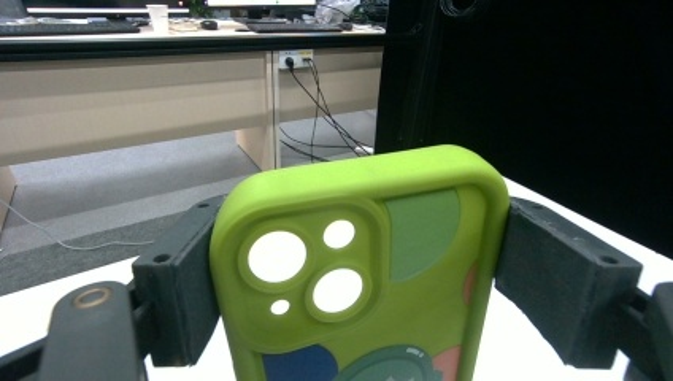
1. Could you check which is nearer to the camera, pixel (x=515, y=51) or pixel (x=410, y=48)?
pixel (x=515, y=51)
2. From the camera, how far is pixel (x=110, y=64)? Give it in feet. Digits only.
4.1
3. Pixel (x=478, y=365) — depth? Give it in feet. Digits only.
1.0
4. Give the depth of pixel (x=211, y=92) relative to the camera. Give it in feet. Digits only.
4.9
